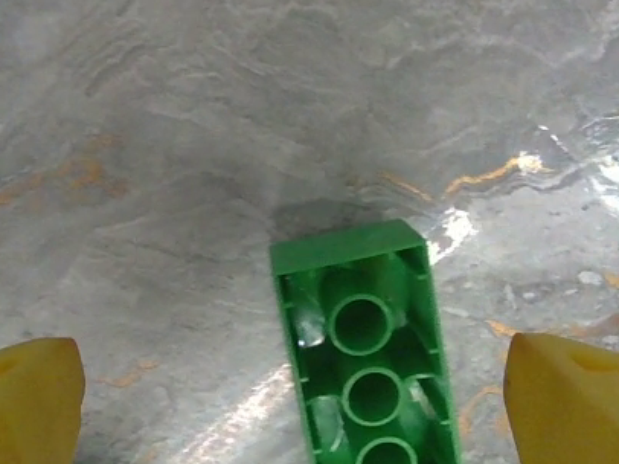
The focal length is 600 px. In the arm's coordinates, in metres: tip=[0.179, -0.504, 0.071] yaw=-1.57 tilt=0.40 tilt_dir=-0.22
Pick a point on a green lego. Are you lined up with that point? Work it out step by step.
Green lego: at (368, 388)
Spot straight below the gripper: (277, 299)
Gap right in the picture ≈ 0.020 m
Gap up in the picture ≈ -0.020 m
Picture right, in the arm's axes = (cos(yaw), sin(yaw)) = (cos(-1.57), sin(-1.57)) = (0.001, -1.000)
Picture up, in the arm's axes = (-sin(yaw), cos(yaw)) = (1.000, 0.001)
Move = gap right × picture right + gap up × picture up = 0.020 × (0.001, -1.000) + (-0.020) × (1.000, 0.001) = (-0.020, -0.020) m
New position = tip + move = (0.179, -0.504) + (-0.020, -0.020) = (0.159, -0.524) m
Distance to move = √((-0.020)² + (-0.020)²) = 0.028 m
Lined up (within 0.02 m)? 0.028 ≥ 0.02, so no
